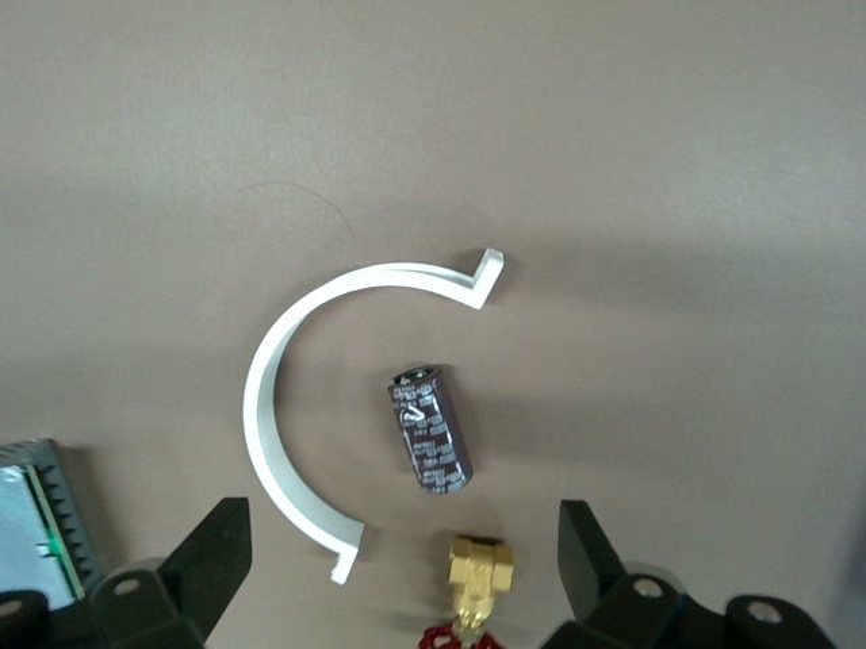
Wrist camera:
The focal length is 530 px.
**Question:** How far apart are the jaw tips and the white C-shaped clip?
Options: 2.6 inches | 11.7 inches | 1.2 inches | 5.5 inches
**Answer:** 5.5 inches

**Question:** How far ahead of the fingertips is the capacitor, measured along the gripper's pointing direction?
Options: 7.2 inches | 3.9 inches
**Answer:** 3.9 inches

